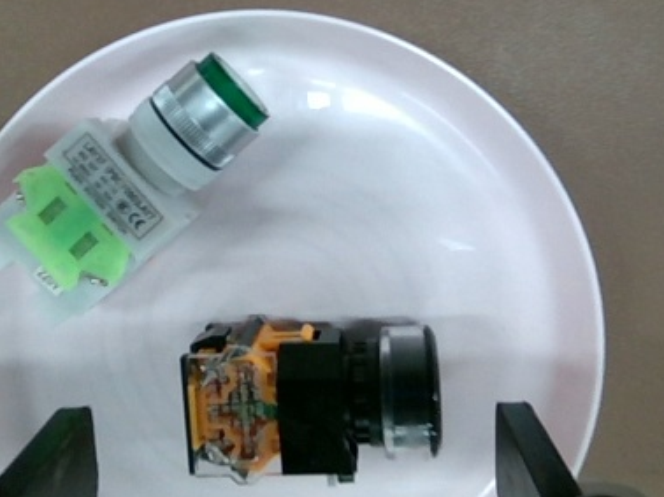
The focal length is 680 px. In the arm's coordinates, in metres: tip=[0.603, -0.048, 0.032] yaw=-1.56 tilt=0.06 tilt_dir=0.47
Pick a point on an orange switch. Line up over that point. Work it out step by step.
Orange switch: at (310, 399)
Spot straight below the gripper: (297, 400)
Gap right in the image ~ 0.003 m
Gap up in the image ~ 0.000 m
Image right, in the arm's axes = (cos(yaw), sin(yaw)) = (cos(-1.56), sin(-1.56)) = (0.011, -1.000)
Image up, in the arm's axes = (-sin(yaw), cos(yaw)) = (1.000, 0.011)
Move = gap right * image right + gap up * image up = 0.003 * (0.011, -1.000) + 0.000 * (1.000, 0.011) = (0.000, -0.003) m
New position = tip + move = (0.603, -0.048) + (0.000, -0.003) = (0.603, -0.051) m
Length of the move = sqrt(0.000**2 + (-0.003)**2) = 0.003 m
Lined up before the move (within 0.02 m)? 0.003 < 0.02, so yes
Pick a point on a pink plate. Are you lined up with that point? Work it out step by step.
Pink plate: at (512, 220)
Spot straight below the gripper: (297, 400)
Gap right in the image ~ 0.059 m
Gap up in the image ~ 0.042 m
Image right, in the arm's axes = (cos(yaw), sin(yaw)) = (cos(-1.56), sin(-1.56)) = (0.011, -1.000)
Image up, in the arm's axes = (-sin(yaw), cos(yaw)) = (1.000, 0.011)
Move = gap right * image right + gap up * image up = 0.059 * (0.011, -1.000) + 0.042 * (1.000, 0.011) = (0.043, -0.059) m
New position = tip + move = (0.603, -0.048) + (0.043, -0.059) = (0.646, -0.107) m
Length of the move = sqrt(0.043**2 + (-0.059)**2) = 0.073 m
Lined up (within 0.02 m)? 0.073 >= 0.02, so no
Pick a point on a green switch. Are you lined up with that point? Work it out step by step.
Green switch: at (116, 194)
Spot straight below the gripper: (297, 400)
Gap right in the image ~ -0.044 m
Gap up in the image ~ 0.053 m
Image right, in the arm's axes = (cos(yaw), sin(yaw)) = (cos(-1.56), sin(-1.56)) = (0.011, -1.000)
Image up, in the arm's axes = (-sin(yaw), cos(yaw)) = (1.000, 0.011)
Move = gap right * image right + gap up * image up = -0.044 * (0.011, -1.000) + 0.053 * (1.000, 0.011) = (0.053, 0.045) m
New position = tip + move = (0.603, -0.048) + (0.053, 0.045) = (0.656, -0.003) m
Length of the move = sqrt(0.053**2 + 0.045**2) = 0.070 m
Lined up (within 0.02 m)? 0.070 >= 0.02, so no
